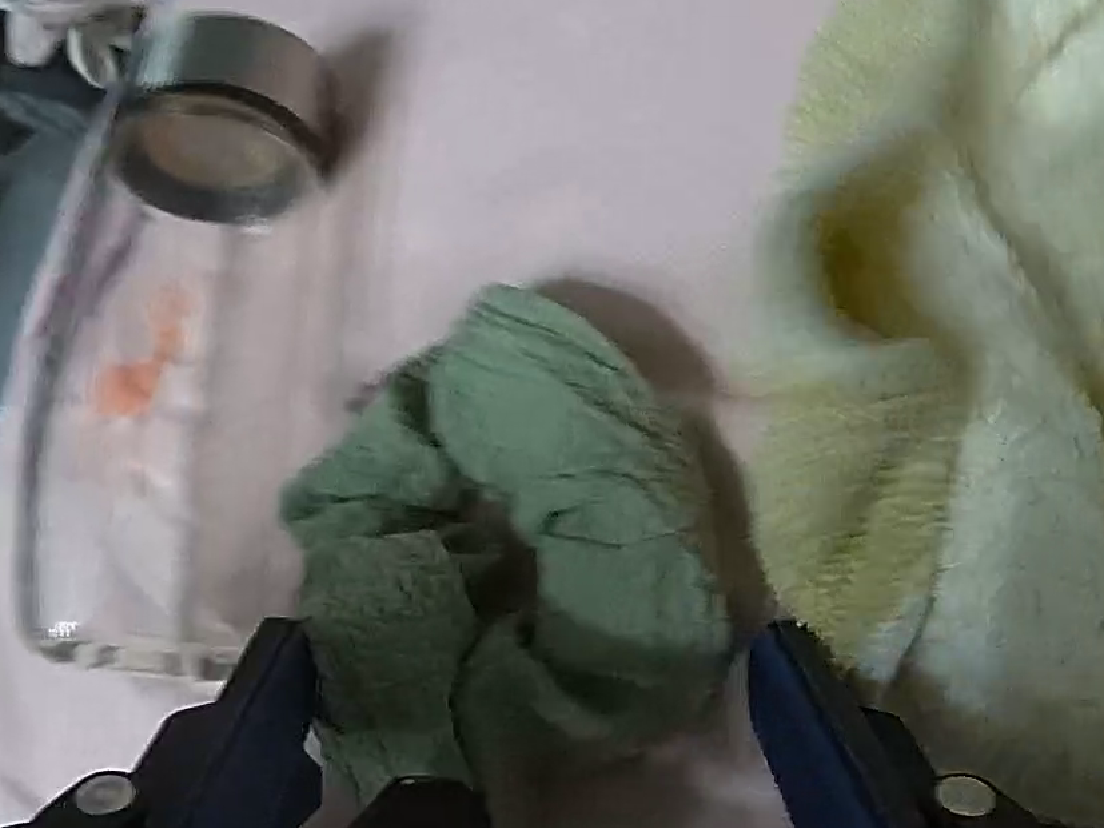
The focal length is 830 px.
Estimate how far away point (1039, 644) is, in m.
0.080
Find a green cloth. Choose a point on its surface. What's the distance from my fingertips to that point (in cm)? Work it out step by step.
Where the fingertips would meet: pixel (535, 645), depth ≈ 12.9 cm
Green cloth: pixel (510, 604), depth ≈ 12.8 cm
Forward = object depth - fingertip depth = 12.8 - 12.9 = -0.1 cm
Right of the fingertips ≈ -0.4 cm
Down from the fingertips ≈ -0.7 cm
Straight-line distance = √(forward² + right² + down²) = √((-0.1)² + (-0.4)² + (-0.7)²) = 0.8 cm
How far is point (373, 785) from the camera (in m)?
0.112
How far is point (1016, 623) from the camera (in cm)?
8.2
